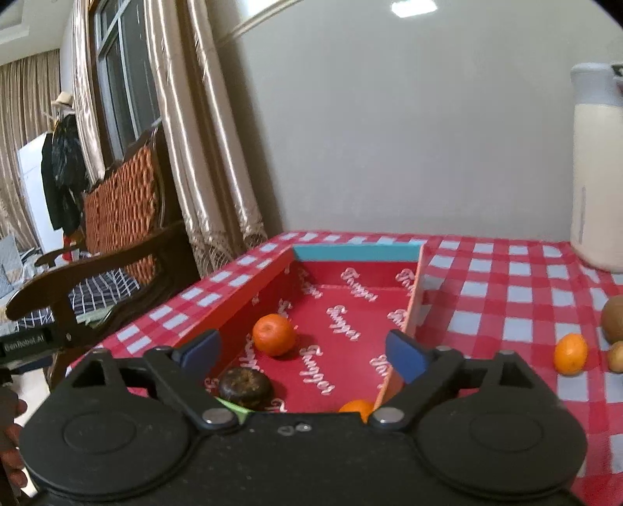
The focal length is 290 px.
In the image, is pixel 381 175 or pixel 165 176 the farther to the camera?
pixel 165 176

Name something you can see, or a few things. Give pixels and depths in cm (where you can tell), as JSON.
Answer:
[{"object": "red cardboard box", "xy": [273, 280], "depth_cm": 32.7}, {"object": "tall cream container", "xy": [598, 171]}, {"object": "orange tangerine", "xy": [273, 335], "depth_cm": 24.9}, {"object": "dark round fruit", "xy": [244, 387], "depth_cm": 19.6}]

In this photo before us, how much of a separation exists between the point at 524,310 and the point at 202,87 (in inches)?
29.18

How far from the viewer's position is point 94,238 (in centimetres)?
144.9

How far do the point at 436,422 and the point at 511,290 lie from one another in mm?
287

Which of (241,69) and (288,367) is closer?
(288,367)

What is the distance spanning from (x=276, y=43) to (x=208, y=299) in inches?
21.75

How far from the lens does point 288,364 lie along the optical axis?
24.7 centimetres

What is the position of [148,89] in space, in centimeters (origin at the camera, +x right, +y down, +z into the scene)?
(-81.7, -91.3, 115.4)

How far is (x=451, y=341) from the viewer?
0.738ft

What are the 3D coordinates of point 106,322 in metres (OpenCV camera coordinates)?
(-0.535, 0.157, 0.643)

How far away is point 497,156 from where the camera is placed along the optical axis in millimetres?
364

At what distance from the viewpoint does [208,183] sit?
0.628m

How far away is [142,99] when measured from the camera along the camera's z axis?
115.4cm

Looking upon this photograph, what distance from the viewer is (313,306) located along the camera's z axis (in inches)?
12.89

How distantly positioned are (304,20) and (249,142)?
331 mm

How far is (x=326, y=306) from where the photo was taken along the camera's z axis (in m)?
0.321

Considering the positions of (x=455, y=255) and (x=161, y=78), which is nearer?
(x=455, y=255)
